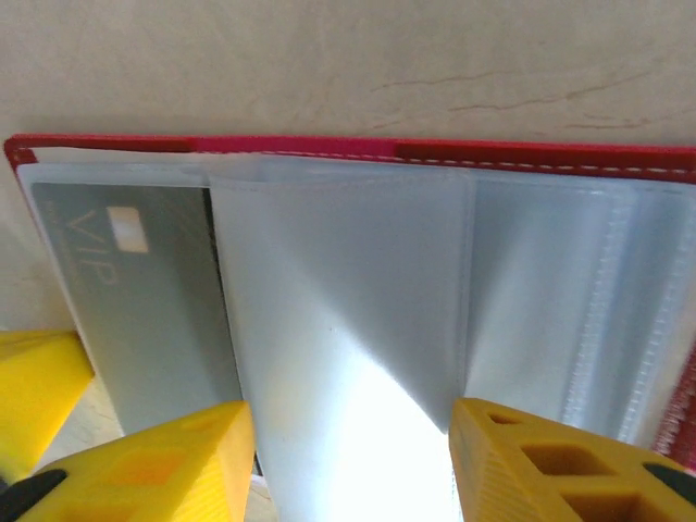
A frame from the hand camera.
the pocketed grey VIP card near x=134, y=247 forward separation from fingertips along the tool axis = 2.2cm
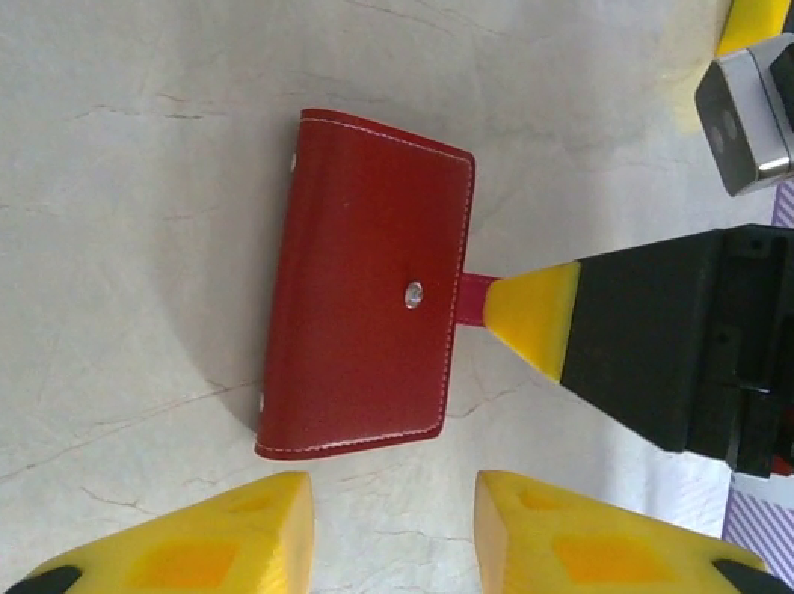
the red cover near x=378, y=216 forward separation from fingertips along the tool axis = 11.0cm
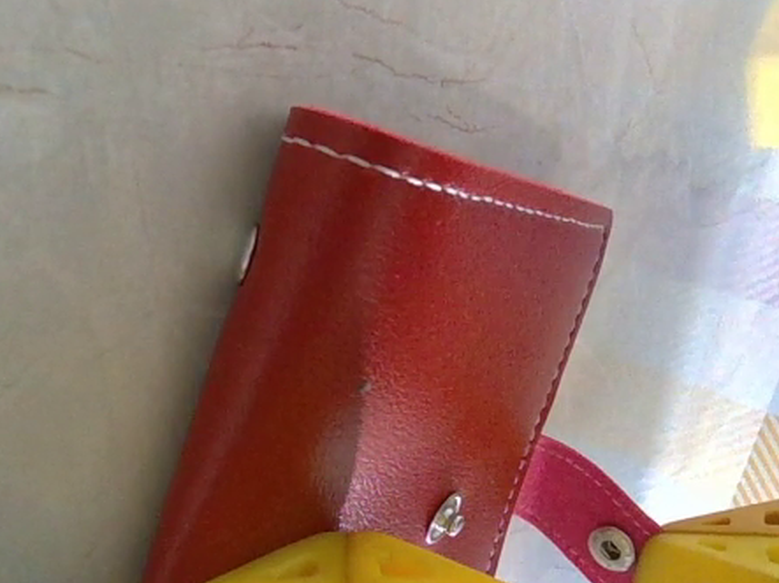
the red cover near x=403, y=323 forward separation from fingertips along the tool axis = 0.6cm
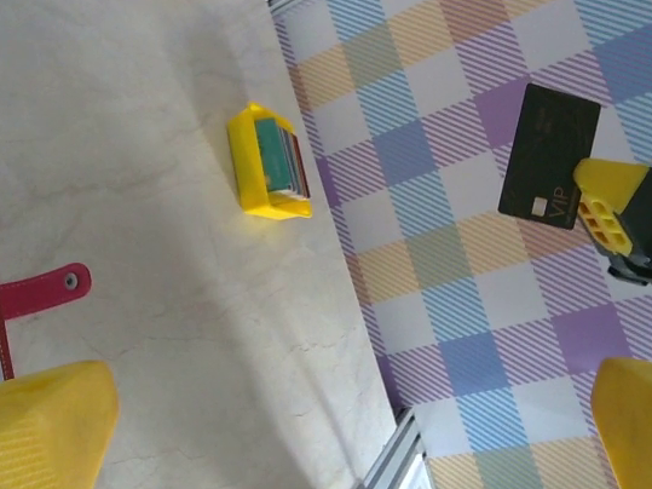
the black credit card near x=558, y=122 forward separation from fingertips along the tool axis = 22.6cm
